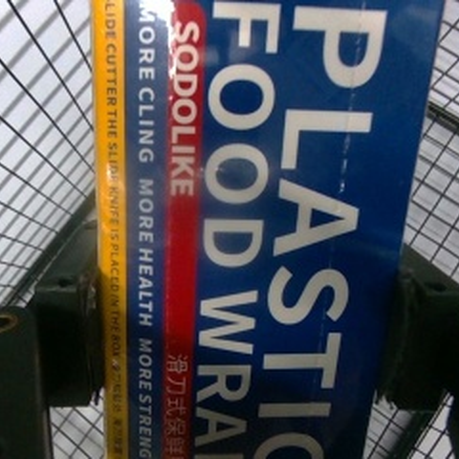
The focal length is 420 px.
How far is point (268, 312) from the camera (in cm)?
6.4
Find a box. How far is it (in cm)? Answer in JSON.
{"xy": [262, 96], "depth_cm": 5.6}
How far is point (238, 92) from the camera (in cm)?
5.6
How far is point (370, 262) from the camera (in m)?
0.063
